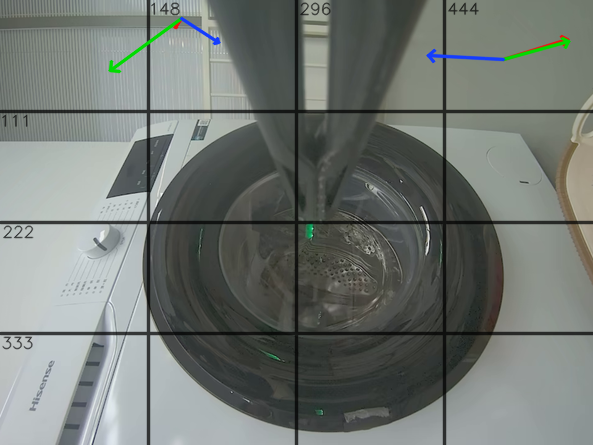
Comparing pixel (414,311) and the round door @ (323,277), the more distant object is the round door @ (323,277).
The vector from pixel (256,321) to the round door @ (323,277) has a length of 5 in.
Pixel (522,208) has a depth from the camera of 21 in.
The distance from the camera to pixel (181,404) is 13 in.
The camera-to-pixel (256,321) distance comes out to 15 in.
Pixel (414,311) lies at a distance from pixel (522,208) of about 13 in.
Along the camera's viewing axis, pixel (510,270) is 18 in out.
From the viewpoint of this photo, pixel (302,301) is 17 in away.
